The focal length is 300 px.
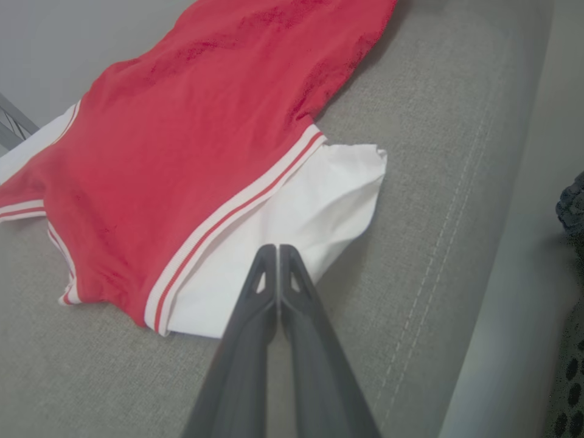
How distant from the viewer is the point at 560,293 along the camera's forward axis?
15.70 inches

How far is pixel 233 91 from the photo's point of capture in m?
0.224

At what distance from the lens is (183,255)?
0.548ft

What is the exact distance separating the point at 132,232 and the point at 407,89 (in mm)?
225

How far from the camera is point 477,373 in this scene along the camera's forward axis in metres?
0.370

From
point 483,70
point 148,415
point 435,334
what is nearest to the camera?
point 148,415

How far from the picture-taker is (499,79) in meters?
0.246

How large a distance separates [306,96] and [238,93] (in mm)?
51

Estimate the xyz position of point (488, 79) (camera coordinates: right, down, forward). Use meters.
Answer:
(0.158, -0.112, 0.242)

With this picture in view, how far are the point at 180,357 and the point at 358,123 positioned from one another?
0.616 feet

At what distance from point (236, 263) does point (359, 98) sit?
159mm

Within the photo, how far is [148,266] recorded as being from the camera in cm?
17.5

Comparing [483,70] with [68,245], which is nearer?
[68,245]

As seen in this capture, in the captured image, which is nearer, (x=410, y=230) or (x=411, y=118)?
(x=410, y=230)

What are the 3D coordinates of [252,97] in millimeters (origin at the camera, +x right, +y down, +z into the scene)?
(-29, -90, 222)

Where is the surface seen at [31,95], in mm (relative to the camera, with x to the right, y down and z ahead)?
(-489, -234, 534)

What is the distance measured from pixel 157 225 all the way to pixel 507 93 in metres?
0.287

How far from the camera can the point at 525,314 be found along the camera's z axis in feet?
1.293

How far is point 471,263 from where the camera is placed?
0.187 metres

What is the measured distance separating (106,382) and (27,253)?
0.140 meters

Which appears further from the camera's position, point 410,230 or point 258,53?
point 258,53

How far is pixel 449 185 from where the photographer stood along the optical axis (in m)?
0.198

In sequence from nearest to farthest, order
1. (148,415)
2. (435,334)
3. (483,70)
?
(148,415) < (435,334) < (483,70)
